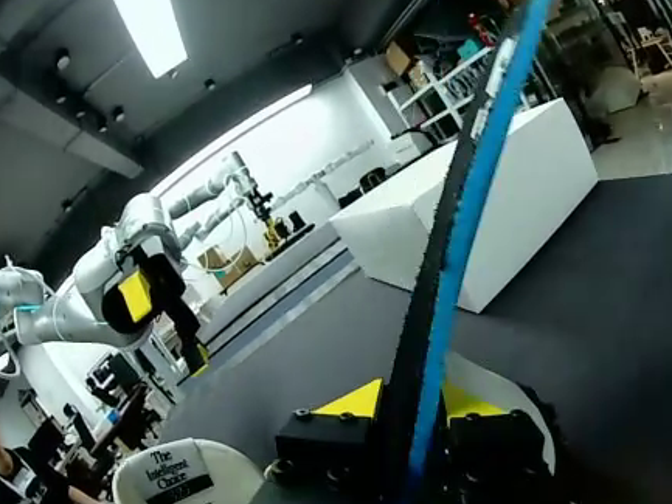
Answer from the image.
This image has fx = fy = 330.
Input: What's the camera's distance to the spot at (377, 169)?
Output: ~11.6ft.
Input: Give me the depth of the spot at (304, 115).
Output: ~15.3ft.
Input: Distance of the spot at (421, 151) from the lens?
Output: ~11.3ft.
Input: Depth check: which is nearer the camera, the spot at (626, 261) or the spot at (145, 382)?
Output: The spot at (626, 261).
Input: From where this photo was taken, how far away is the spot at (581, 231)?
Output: ~1.0ft.
